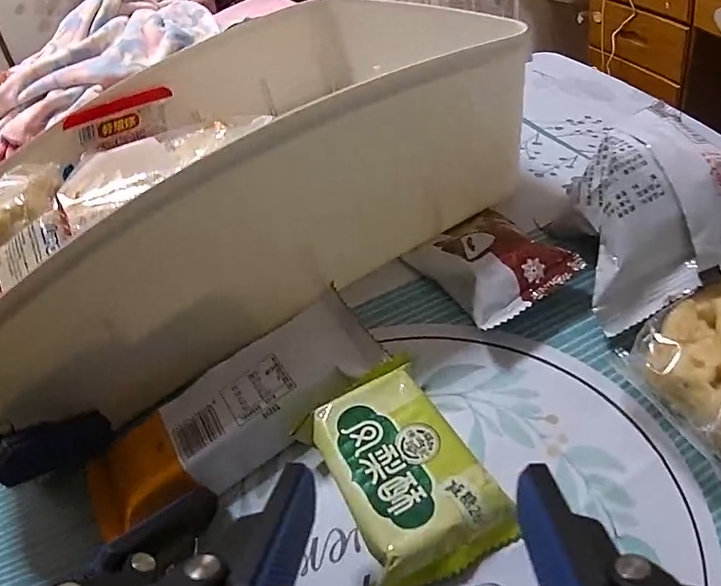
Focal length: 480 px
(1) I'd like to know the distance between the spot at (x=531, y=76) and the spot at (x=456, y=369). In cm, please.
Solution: 28.1 centimeters
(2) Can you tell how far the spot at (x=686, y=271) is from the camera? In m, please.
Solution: 0.138 meters
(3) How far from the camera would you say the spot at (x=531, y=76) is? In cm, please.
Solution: 33.9 centimeters
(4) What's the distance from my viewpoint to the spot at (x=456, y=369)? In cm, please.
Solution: 17.1 centimeters
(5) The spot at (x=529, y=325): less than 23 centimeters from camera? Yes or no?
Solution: yes
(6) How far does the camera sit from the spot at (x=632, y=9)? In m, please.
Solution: 0.846 meters
